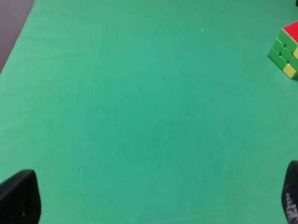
d(point (157, 166), the puzzle cube at (288, 50)) (cm): 26.7
depth reading for point (157, 166) (cm): 35.7
real distance point (295, 80) to point (116, 89) (cm): 27.1
the puzzle cube at (288, 50) z distance from camera (cm): 44.3
